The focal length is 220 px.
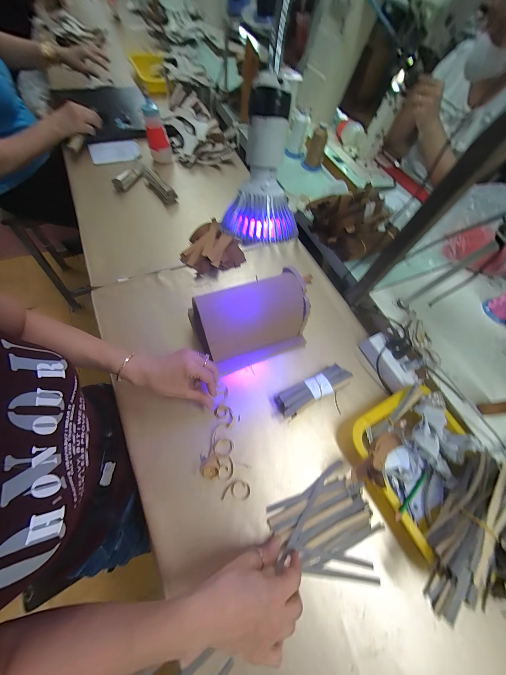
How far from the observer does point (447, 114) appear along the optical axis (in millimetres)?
670

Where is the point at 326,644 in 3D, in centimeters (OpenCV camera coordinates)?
(9.6, 39.9, 29.1)

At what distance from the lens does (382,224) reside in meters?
0.566

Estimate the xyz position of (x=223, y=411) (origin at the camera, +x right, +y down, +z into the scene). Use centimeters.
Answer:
(-5.3, 13.2, 39.7)

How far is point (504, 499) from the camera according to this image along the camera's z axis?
0.326 meters

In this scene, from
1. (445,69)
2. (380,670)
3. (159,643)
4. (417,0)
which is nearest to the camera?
(159,643)

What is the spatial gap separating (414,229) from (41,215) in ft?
3.551

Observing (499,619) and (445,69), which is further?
(445,69)

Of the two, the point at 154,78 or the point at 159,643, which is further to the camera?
the point at 154,78

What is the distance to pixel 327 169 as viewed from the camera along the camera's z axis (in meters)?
0.743

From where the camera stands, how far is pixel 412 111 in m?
0.634

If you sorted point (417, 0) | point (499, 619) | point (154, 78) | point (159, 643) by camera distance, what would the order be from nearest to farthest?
point (159, 643), point (499, 619), point (417, 0), point (154, 78)

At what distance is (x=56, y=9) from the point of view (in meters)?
0.968

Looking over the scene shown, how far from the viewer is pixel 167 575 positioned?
30.5 cm

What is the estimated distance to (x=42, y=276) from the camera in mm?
1301

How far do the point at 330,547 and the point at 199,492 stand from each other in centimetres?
21.3

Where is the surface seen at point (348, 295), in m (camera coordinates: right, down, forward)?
(0.234, -0.103, 0.550)

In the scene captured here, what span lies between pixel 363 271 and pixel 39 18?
5.554 ft

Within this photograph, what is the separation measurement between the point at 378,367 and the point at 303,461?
0.801 feet

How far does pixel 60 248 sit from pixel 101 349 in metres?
1.220

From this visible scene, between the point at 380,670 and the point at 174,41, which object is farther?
the point at 174,41

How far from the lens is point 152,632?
22.3 centimetres

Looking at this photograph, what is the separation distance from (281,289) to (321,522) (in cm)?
38.3
